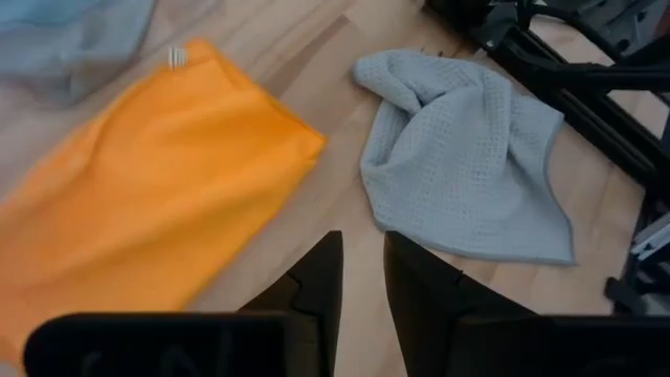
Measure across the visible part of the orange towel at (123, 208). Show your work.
Physical size ≈ 16.5 cm
Endpoints: (61, 145), (200, 287)
Size in pixels = √((200 - 61)² + (287 - 145)²) = 199 px
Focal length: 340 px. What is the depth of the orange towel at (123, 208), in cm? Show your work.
Depth = focal length × physical size / size in pixels = 340 × 16.5 / 199 = 28.2 cm
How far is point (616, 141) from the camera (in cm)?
47.2
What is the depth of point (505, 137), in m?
0.405
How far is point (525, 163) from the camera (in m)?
0.399
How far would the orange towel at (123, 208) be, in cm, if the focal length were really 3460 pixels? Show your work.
Depth = focal length × physical size / size in pixels = 3460 × 16.5 / 199 = 286.9 cm
